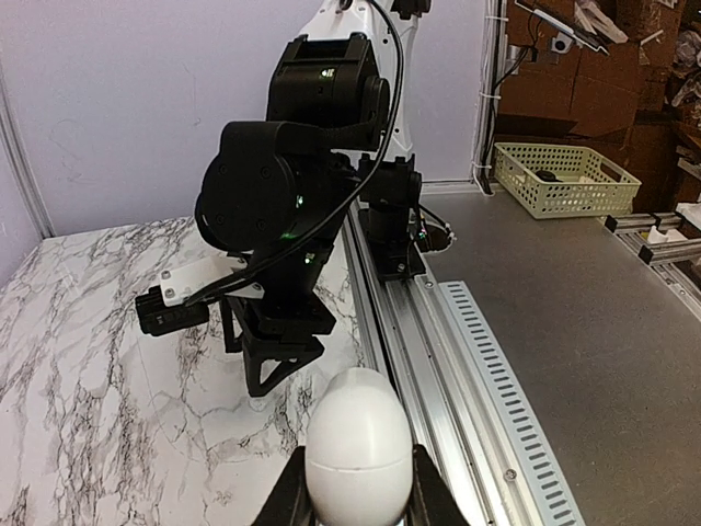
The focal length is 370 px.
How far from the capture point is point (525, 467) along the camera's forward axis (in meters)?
0.285

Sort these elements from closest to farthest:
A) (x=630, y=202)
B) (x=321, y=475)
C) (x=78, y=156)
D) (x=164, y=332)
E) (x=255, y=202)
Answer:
(x=321, y=475) → (x=255, y=202) → (x=164, y=332) → (x=78, y=156) → (x=630, y=202)

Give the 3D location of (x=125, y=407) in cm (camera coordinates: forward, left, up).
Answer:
(33.7, 25.8, -15.2)

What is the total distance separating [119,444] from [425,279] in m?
0.431

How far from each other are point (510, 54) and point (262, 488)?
78.8cm

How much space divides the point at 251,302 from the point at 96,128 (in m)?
0.626

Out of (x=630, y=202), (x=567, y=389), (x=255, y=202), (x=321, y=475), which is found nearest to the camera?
(x=321, y=475)

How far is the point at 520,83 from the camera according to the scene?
1.726 m

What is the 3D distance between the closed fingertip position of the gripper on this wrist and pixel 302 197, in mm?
134

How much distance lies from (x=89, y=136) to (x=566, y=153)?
42.44 inches

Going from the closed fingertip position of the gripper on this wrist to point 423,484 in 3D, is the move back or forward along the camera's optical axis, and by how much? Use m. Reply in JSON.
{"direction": "back", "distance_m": 0.019}

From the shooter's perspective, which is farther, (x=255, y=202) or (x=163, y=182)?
(x=163, y=182)

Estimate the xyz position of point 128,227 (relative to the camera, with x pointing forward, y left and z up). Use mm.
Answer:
(662, 472, 89)

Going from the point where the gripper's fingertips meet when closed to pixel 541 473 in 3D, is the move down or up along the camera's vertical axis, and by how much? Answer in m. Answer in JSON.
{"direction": "down", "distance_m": 0.134}

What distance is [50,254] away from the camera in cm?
59.6

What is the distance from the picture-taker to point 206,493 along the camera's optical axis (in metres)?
0.271

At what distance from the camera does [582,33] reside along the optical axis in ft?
1.539

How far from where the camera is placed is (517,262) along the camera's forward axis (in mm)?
538

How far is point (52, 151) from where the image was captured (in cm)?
58.3

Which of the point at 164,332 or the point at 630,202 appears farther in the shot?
the point at 630,202

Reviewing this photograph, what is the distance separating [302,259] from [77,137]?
0.682 metres

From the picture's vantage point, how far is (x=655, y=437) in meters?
0.282

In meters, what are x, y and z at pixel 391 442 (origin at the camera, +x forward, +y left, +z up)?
(0.070, -0.007, -0.035)

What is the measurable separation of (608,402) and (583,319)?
0.135 meters

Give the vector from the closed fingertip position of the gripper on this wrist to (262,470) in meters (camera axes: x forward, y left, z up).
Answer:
(0.201, 0.087, -0.127)

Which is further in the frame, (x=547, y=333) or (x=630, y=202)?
(x=630, y=202)

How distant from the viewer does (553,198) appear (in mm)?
625
